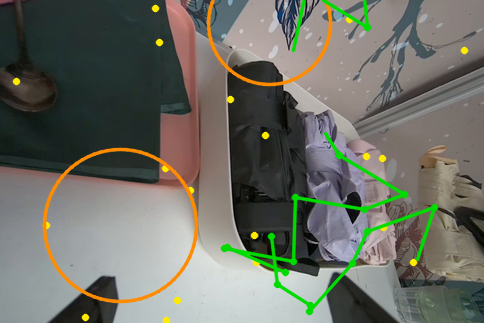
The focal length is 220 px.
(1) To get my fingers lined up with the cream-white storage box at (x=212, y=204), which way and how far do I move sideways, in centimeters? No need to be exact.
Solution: Left 1 centimetre.
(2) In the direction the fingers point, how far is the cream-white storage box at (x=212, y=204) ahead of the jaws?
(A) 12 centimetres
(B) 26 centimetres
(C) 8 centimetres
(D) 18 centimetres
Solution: (A) 12 centimetres
